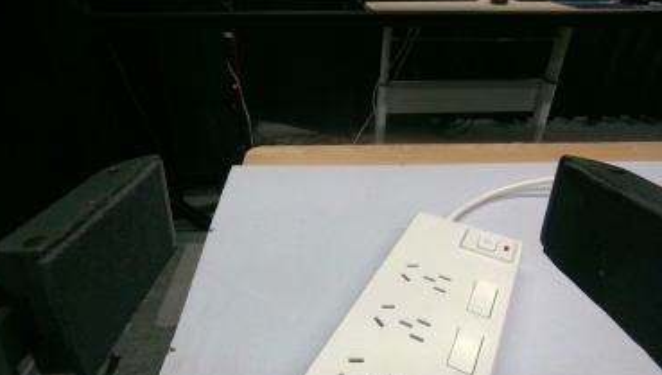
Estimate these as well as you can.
> Depth estimate for the strip at pixel (424, 325), please.
0.235 m
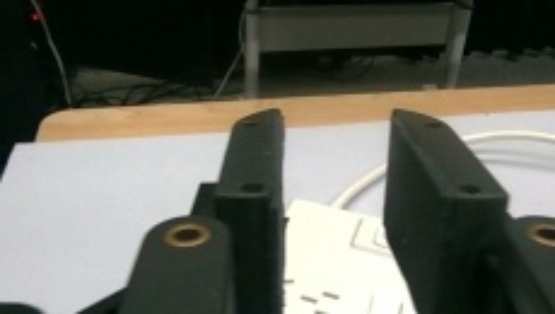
> Depth estimate for point (380, 32), please.
2.072 m
